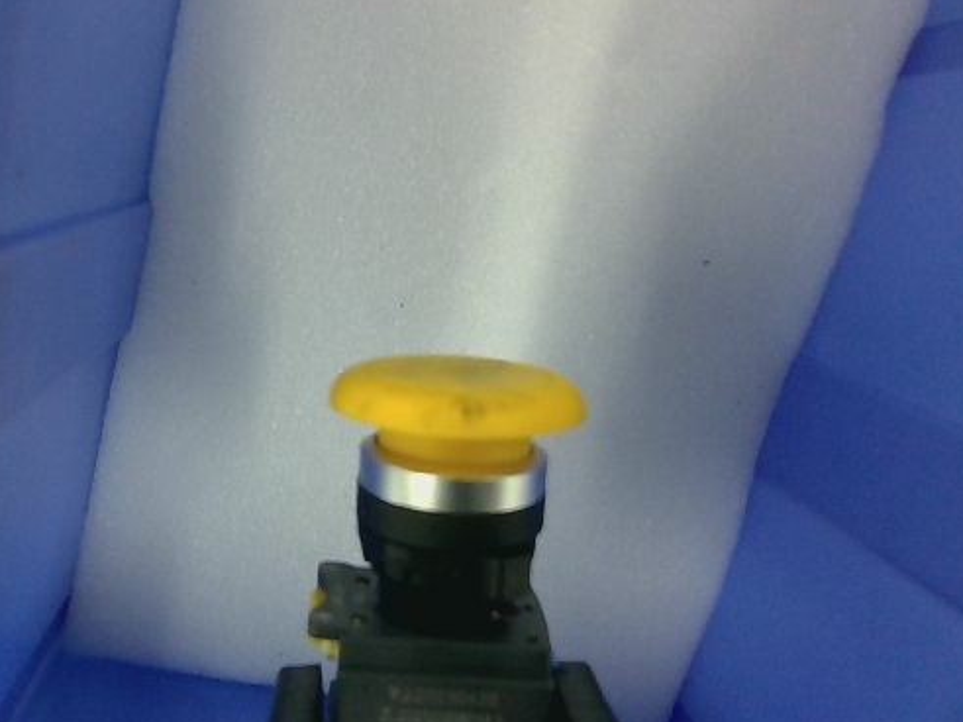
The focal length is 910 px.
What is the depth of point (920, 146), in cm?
21.3
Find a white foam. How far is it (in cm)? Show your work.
Pixel: (571, 148)
Edges: (156, 221), (799, 338)
Apparent size = sqrt((799 - 156)**2 + (338 - 221)**2) = 654 px
Real size ~ 16.9 cm
Distance from the camera = focal length * real size / apparent size = 910 * 16.9 / 654 = 23.5 cm
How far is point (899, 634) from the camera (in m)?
0.194
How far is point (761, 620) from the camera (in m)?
0.238
